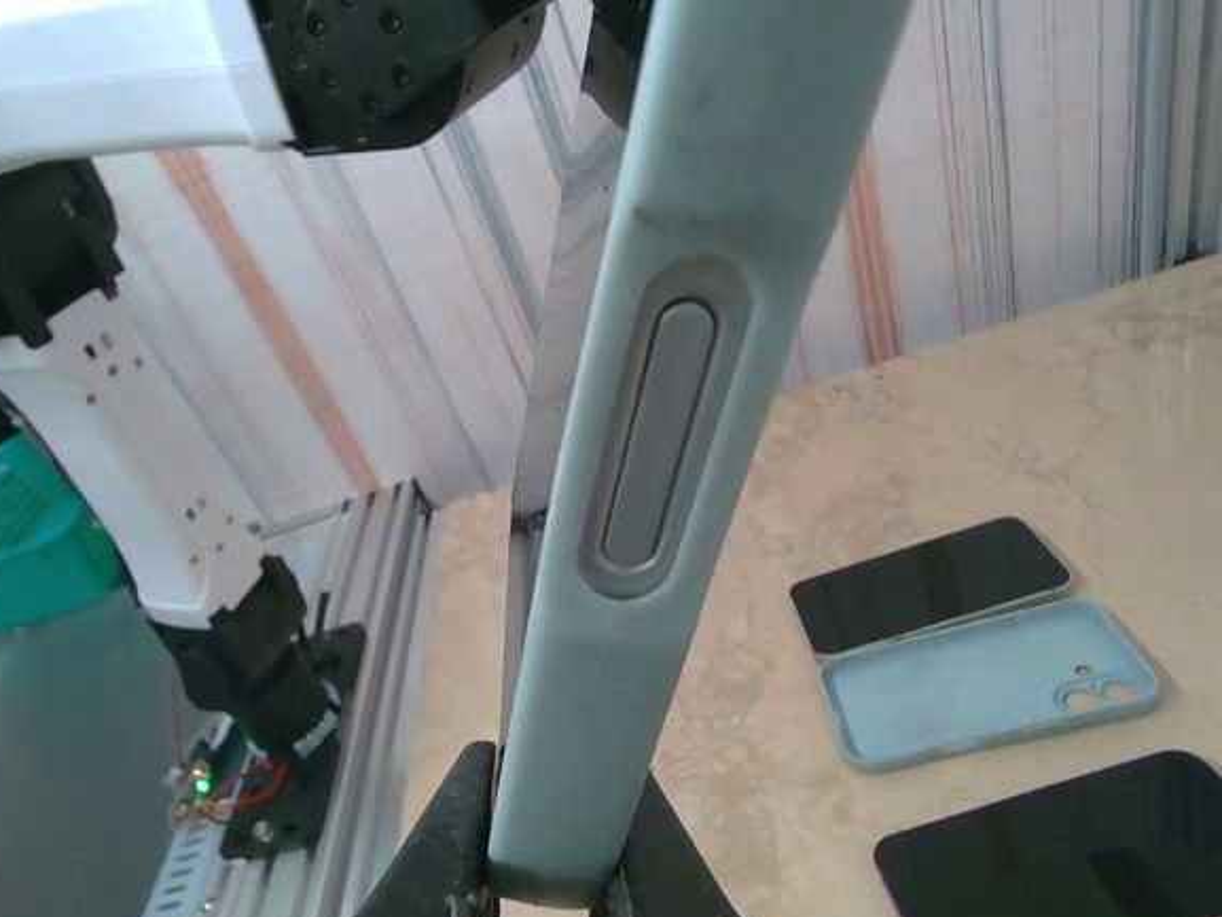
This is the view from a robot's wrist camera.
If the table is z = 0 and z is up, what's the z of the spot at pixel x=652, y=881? It's 322 mm up.
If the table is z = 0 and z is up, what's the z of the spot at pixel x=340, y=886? It's 0 mm up.
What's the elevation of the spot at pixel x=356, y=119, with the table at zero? It's 366 mm up.
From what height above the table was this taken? The camera is at 388 mm.
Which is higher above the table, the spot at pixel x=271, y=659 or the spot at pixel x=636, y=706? The spot at pixel x=636, y=706 is higher.
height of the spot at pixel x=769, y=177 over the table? It's 372 mm up.
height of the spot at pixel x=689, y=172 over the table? Its height is 373 mm.
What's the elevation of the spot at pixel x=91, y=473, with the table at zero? It's 252 mm up.
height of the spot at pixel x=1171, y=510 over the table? It's 0 mm up.
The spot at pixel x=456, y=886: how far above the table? It's 329 mm up.
